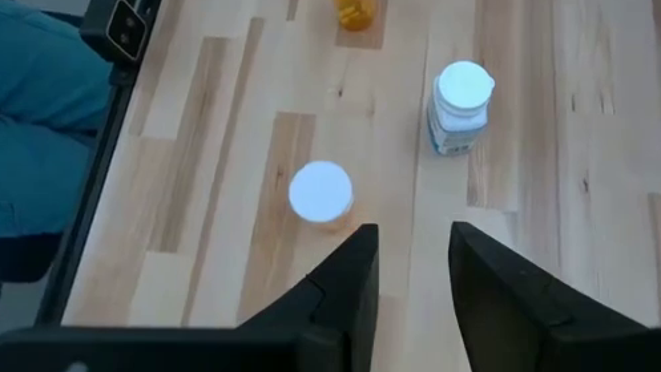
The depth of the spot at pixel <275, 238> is 374mm.
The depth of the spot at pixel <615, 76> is 377mm.
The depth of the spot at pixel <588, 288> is 331mm.
